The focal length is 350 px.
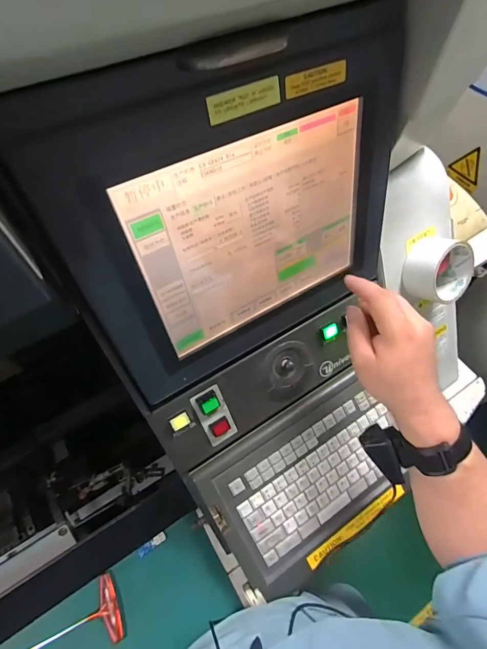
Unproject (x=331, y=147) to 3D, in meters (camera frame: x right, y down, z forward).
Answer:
(0.085, -0.171, 0.336)

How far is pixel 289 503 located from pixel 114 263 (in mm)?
392

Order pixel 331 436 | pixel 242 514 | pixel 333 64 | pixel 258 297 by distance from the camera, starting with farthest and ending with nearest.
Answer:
pixel 331 436 > pixel 242 514 > pixel 258 297 > pixel 333 64

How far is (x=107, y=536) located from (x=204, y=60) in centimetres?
65.5

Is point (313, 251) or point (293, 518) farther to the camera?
point (293, 518)

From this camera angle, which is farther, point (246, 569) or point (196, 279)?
point (246, 569)

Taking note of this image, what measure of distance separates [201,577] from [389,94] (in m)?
0.655

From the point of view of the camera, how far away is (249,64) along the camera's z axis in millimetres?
247

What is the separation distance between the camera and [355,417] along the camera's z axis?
0.512 m

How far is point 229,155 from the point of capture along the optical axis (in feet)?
0.943

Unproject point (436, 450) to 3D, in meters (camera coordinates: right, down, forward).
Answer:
(0.193, 0.126, 0.347)

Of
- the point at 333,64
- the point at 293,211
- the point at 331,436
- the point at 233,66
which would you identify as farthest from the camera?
the point at 331,436

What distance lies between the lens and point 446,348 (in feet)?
2.039

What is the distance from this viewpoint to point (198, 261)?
32.4 cm

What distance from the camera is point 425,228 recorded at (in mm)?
513

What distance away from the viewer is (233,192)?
0.307m

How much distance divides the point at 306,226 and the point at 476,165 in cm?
67.6

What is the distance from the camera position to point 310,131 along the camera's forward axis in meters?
0.315

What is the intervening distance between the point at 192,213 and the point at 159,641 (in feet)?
1.858

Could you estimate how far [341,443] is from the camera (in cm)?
50.3

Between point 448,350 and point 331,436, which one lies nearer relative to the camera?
point 331,436

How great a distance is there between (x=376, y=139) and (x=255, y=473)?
0.423 m

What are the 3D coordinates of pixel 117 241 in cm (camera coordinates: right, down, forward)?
(-9.7, -6.4, 26.9)
